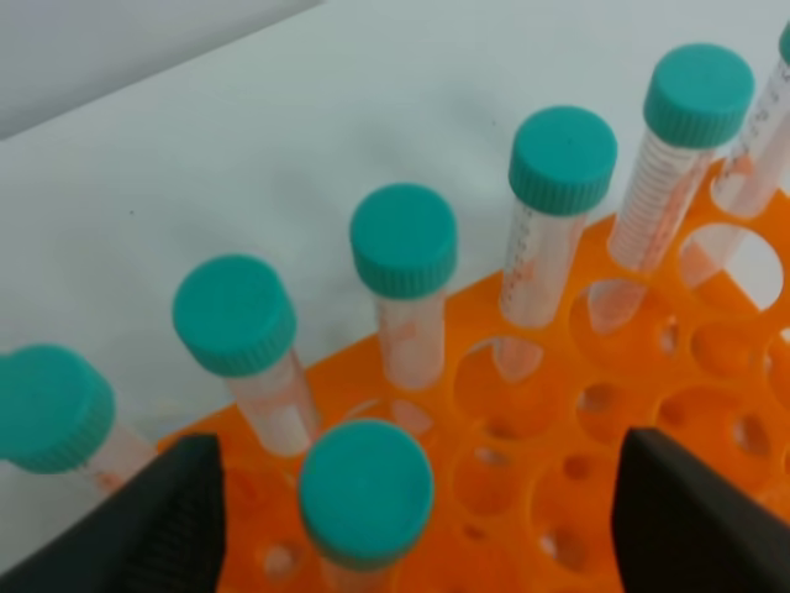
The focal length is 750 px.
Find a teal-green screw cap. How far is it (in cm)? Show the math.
Location: (700, 89)
Endpoints: (682, 146), (715, 46)
Apparent size = √((715 - 682)² + (146 - 46)²) = 105 px
True size ≈ 2.2 cm
Depth = focal length × true size / apparent size = 750 × 2.2 / 105 = 15.7 cm
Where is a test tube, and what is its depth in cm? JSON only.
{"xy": [404, 237], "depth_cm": 14.4}
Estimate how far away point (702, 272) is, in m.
0.248
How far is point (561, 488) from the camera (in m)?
0.197
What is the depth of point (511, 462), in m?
0.195
